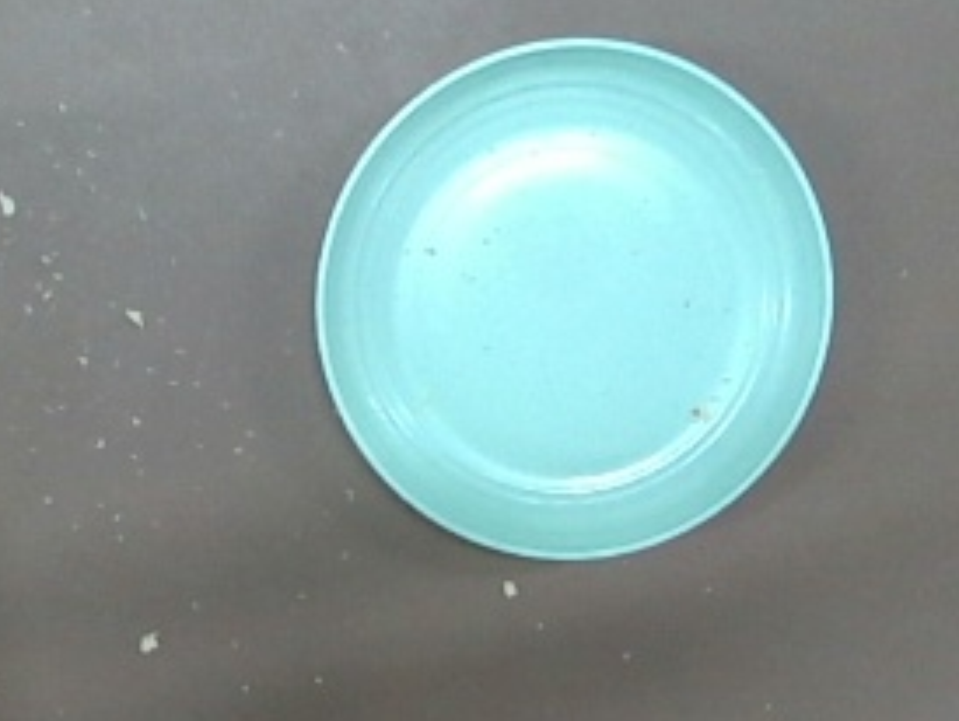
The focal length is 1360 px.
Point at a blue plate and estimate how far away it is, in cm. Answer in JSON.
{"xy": [575, 309], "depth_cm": 53.9}
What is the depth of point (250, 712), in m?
0.573
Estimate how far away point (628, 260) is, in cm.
53.5
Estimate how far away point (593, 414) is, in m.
0.547
